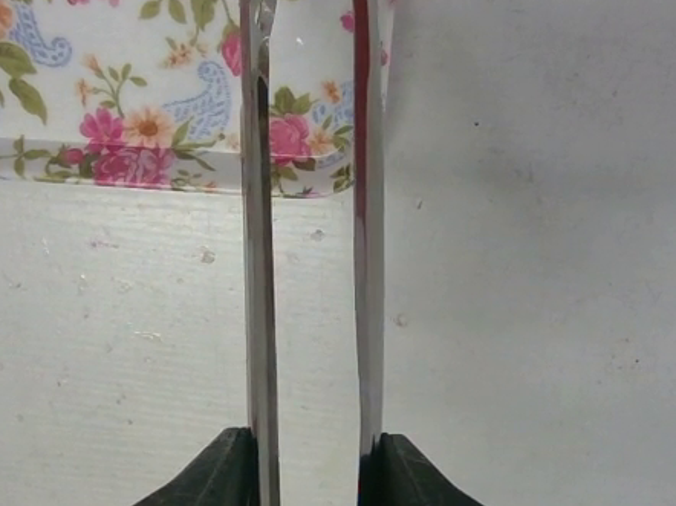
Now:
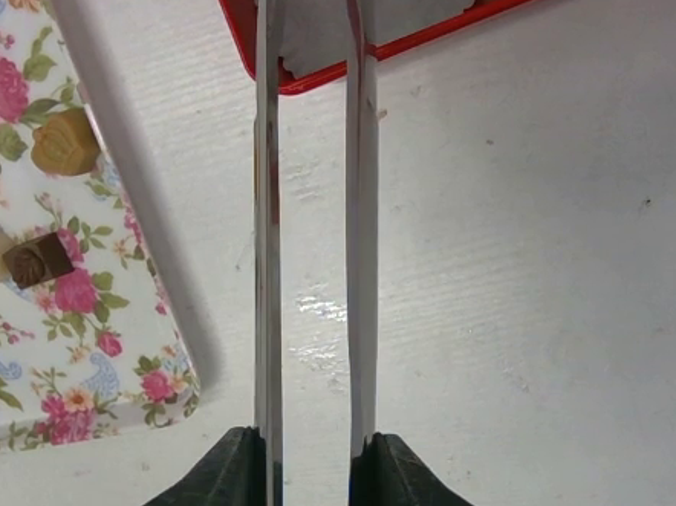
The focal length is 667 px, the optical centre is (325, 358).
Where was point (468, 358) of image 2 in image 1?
out of view
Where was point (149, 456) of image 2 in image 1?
[221, 244]
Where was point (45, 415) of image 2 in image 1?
[82, 139]
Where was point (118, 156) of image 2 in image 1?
out of view
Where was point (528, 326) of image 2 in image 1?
out of view
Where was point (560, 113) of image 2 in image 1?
out of view
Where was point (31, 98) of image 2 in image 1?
out of view
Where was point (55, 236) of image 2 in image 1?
out of view
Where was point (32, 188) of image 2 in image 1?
out of view
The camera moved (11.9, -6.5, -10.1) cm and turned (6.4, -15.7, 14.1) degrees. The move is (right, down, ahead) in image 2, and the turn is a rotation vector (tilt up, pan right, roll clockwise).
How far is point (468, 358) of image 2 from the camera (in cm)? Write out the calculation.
In image 1: out of view, so can't triangulate
Depth ~ 29.4 cm
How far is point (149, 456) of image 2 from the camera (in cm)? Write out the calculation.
In image 1: (221, 244)
Lens distortion: small
Without the rotation = (221, 244) rotated by (-6.4, 15.7, -14.1) degrees = (388, 326)
Disparity in x = 388 - 149 = 239 px
Pixels from centre = 388 - 325 = 63 px
Depth = (focal length * move right - pixels from centre * move ahead) / disparity = (667 * 11.9 - 63 * (-10.1)) / 239 = (7937.3 - (-636.3)) / 239 = 8573.6 / 239 = 35.9 cm
